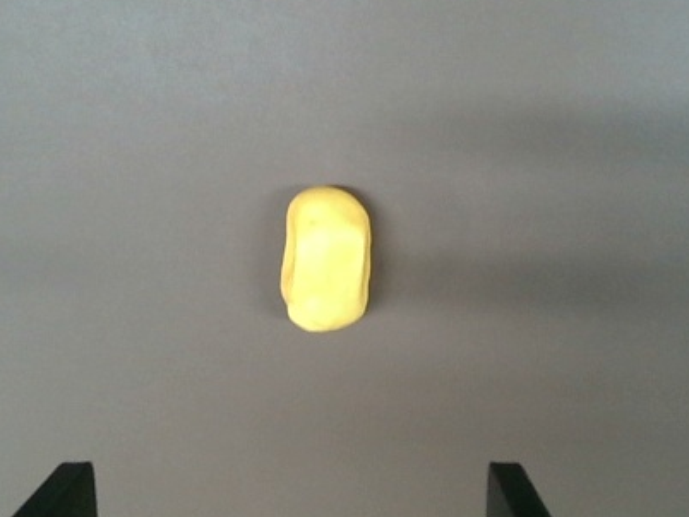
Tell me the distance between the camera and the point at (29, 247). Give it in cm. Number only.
45.5
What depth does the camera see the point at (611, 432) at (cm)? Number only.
46.4
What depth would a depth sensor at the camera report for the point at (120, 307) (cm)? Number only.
46.3
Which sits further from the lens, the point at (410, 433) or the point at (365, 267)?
point at (410, 433)
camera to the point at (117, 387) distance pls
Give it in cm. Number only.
47.9
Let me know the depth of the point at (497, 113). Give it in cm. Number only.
41.4
